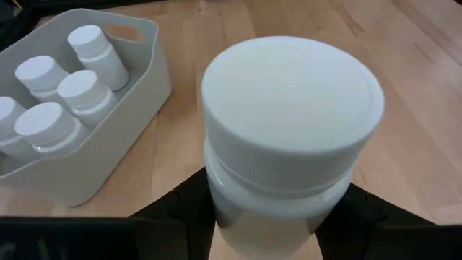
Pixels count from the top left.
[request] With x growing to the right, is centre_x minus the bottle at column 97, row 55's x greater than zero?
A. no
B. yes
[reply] B
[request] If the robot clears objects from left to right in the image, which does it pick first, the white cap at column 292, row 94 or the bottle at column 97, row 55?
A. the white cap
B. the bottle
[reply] B
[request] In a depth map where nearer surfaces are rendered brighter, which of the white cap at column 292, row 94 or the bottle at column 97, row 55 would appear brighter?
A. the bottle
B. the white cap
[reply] B
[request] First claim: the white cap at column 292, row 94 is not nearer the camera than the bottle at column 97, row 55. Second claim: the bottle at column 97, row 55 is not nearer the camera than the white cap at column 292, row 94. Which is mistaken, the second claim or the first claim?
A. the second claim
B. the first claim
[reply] B
